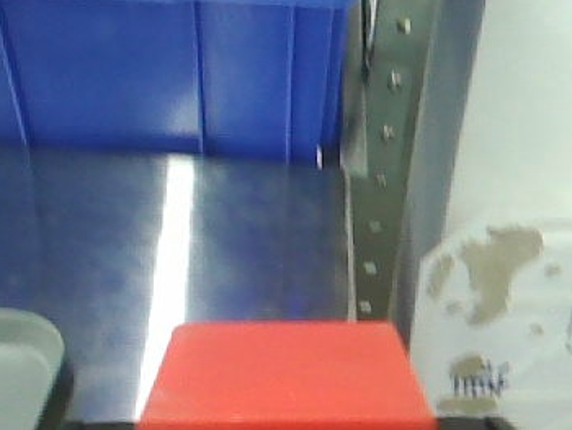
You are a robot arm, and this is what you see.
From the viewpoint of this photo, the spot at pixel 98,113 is 58.2 cm away.
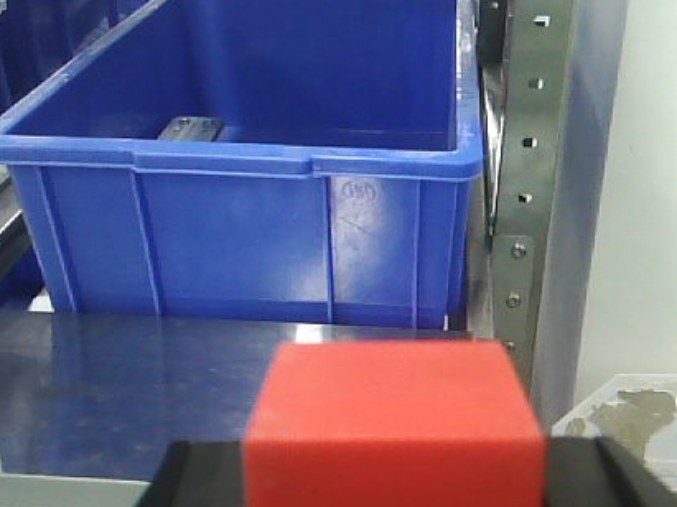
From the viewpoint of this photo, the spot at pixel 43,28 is 103.8 cm away.
